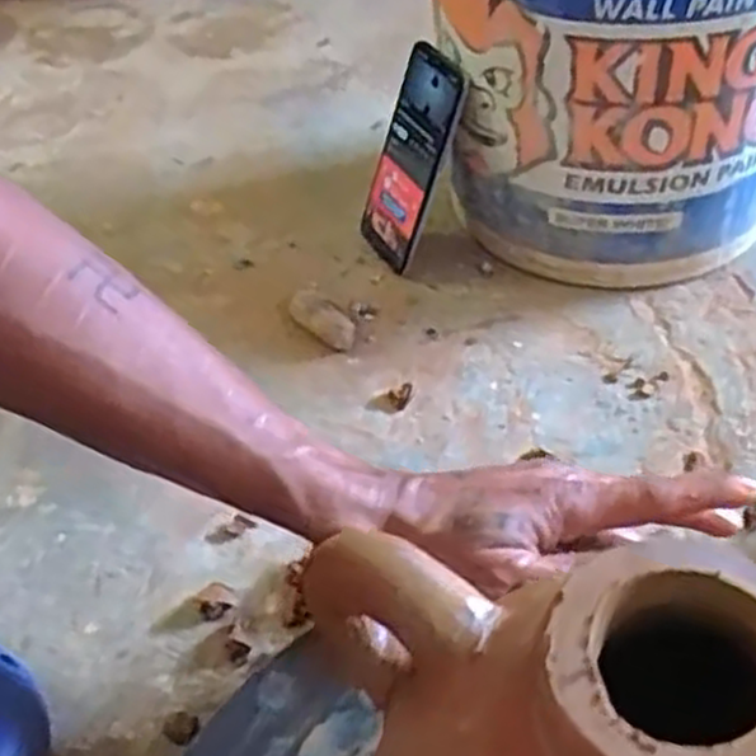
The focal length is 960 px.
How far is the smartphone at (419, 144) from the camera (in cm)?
73.1
